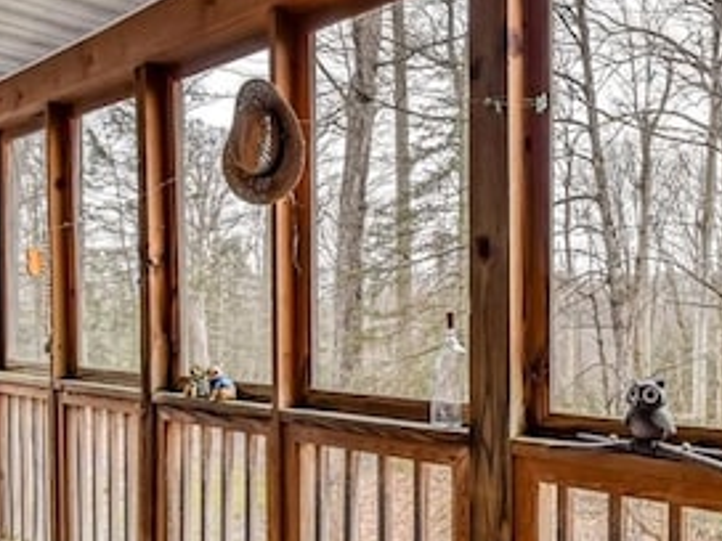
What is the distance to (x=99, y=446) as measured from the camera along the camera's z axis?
392 cm

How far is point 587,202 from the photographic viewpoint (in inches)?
76.5

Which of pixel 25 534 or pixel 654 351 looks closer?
pixel 654 351

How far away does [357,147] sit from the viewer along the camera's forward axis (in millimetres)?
2628

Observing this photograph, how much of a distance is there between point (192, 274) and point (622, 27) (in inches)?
81.9

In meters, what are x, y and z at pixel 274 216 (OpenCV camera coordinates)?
(-0.26, -0.17, 2.78)

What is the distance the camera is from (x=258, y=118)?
2686mm

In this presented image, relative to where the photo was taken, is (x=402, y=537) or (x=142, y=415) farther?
(x=142, y=415)

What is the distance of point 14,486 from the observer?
4663mm

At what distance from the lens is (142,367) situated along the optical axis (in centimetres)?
345

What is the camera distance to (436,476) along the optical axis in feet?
7.93

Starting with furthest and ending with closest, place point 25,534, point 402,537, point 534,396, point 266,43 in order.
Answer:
point 25,534 > point 266,43 > point 402,537 > point 534,396

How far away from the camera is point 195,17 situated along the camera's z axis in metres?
3.14

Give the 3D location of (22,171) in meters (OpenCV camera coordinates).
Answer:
(-1.67, -0.49, 4.71)

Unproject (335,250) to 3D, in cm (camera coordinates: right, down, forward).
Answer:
(-6, -6, 268)

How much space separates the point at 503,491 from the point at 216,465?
1.54 meters

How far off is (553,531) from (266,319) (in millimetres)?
1372

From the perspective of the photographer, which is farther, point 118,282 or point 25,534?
point 25,534

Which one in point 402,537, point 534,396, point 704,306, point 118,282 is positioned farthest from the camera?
point 118,282

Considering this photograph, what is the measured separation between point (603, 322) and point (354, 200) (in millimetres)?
1013

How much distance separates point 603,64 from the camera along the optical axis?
6.30ft

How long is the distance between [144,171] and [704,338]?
2.47 m

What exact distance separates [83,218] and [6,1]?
3.27 ft
